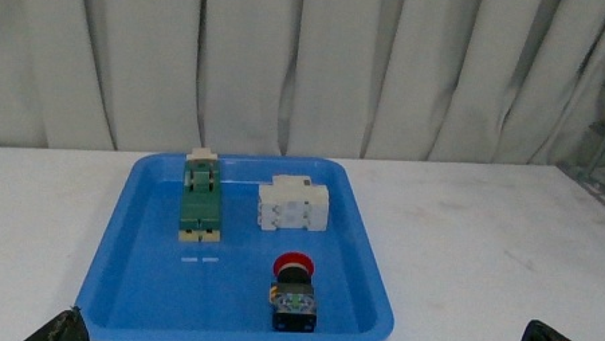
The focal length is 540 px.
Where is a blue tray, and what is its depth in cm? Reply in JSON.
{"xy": [140, 290], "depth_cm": 49.8}
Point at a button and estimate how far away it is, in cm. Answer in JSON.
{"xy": [294, 296], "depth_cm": 45.1}
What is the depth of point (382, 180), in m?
0.707
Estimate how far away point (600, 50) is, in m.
0.644
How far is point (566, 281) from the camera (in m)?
0.538
